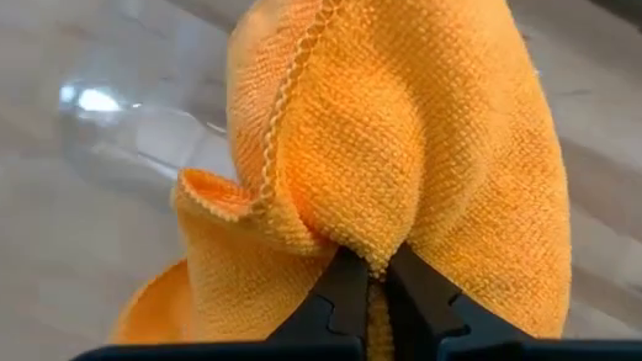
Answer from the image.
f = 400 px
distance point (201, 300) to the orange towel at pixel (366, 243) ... 5.2 cm.
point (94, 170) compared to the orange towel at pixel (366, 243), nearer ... The orange towel at pixel (366, 243).
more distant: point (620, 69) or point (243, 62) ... Point (620, 69).
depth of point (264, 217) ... 9.3 cm.
